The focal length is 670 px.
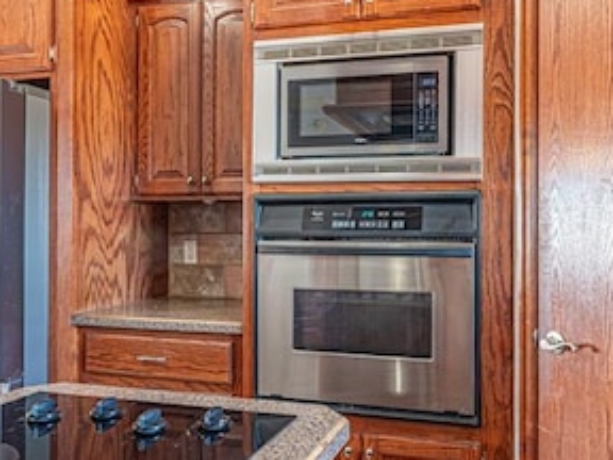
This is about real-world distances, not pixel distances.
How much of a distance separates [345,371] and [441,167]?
0.73 meters

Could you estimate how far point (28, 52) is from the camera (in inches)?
102

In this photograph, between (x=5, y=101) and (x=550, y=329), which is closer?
(x=550, y=329)

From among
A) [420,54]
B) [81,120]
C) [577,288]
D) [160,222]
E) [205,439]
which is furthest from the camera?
[160,222]

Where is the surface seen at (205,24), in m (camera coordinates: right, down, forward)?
(-0.41, -0.83, 2.74)

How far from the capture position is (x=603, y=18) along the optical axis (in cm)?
175

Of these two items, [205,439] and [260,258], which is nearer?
[205,439]

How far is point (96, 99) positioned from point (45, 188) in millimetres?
399

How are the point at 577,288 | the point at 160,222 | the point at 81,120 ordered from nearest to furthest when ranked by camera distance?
the point at 577,288 < the point at 81,120 < the point at 160,222

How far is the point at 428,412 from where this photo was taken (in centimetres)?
209

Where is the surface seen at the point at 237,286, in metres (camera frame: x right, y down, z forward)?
(-0.31, 0.25, 2.96)

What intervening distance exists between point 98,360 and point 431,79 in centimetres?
154

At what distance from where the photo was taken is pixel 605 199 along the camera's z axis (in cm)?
173

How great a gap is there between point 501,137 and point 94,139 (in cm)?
152

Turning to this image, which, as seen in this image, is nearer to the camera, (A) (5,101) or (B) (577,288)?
(B) (577,288)

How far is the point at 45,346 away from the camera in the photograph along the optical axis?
98.7 inches

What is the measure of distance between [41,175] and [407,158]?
1.39 m

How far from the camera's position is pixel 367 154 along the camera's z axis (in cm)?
221

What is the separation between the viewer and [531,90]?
1.98 m

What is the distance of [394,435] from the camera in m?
2.12

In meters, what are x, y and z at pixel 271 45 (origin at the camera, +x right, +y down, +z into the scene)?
(-0.12, -0.63, 2.33)

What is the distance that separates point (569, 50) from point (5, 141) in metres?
1.92

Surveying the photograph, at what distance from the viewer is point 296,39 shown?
2.31 metres
